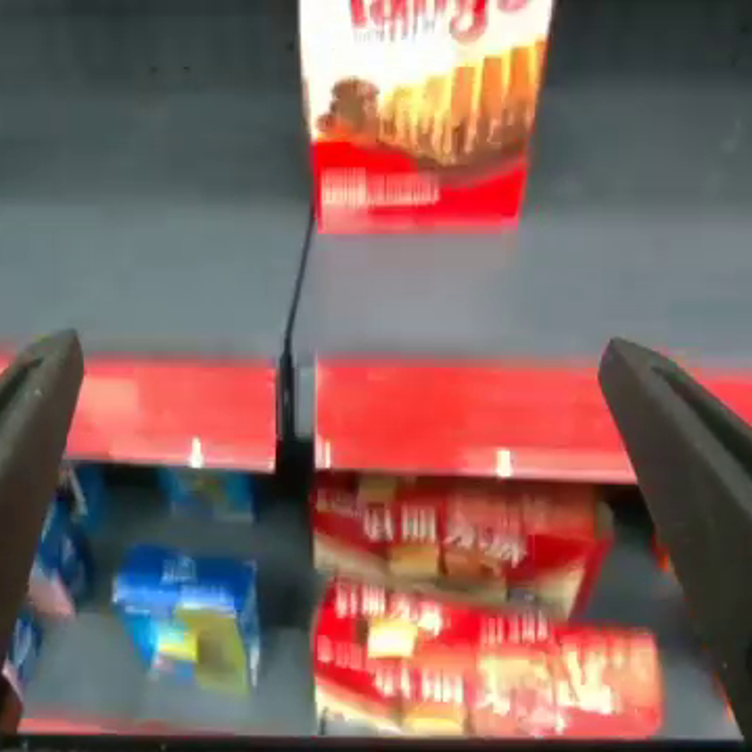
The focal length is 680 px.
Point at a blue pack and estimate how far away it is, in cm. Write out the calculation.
Location: (209, 494)
Endpoints: (164, 492), (254, 497)
Size in pixels = sqrt((254 - 164)^2 + (497 - 492)^2) = 90 px
Physical size ≈ 8.9 cm
Depth = focal length * physical size / size in pixels = 680 * 8.9 / 90 = 67.2 cm
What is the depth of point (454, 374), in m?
0.263
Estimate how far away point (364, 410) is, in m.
0.271
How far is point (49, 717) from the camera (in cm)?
55.8
